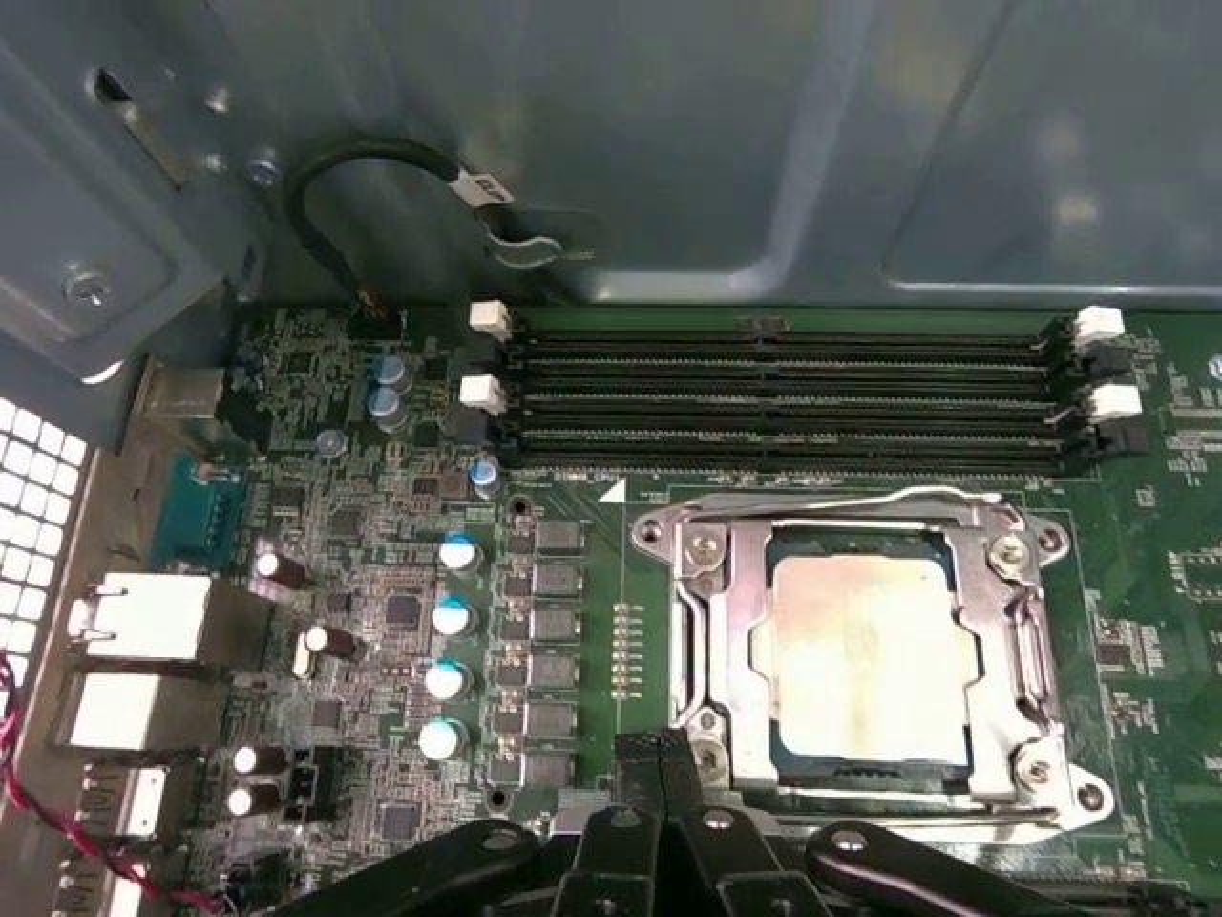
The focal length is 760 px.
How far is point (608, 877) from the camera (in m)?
0.091
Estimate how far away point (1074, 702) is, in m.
0.166
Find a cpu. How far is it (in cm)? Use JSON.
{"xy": [871, 650], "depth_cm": 16.3}
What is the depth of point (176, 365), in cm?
17.8
